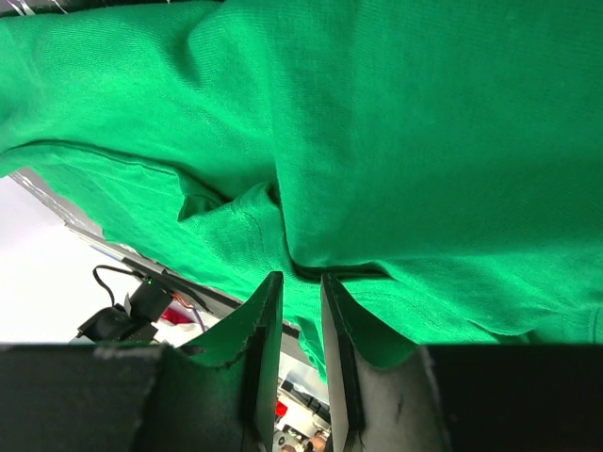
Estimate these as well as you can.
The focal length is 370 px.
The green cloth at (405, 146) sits 4.0in from the camera.
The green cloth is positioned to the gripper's right.
